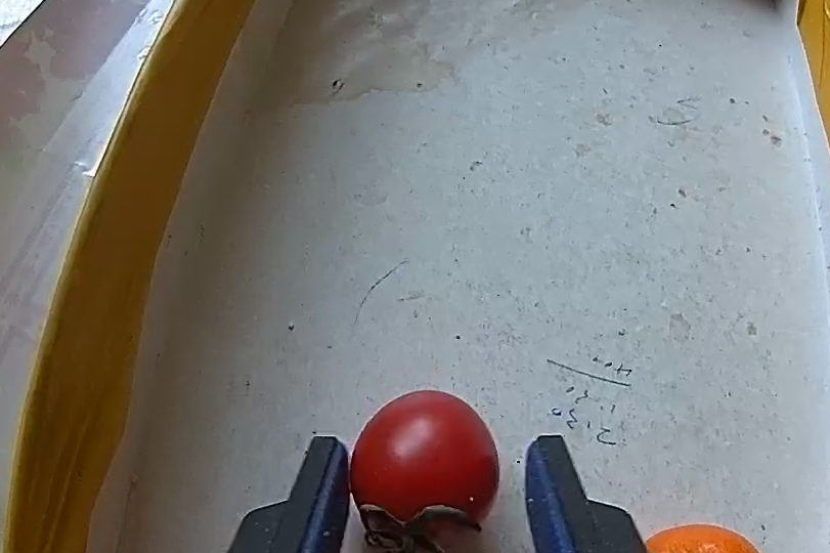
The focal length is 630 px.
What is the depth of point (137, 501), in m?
0.125
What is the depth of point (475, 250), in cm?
15.9
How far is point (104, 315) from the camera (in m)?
0.107
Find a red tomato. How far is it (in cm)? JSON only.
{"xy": [424, 450], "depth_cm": 10.7}
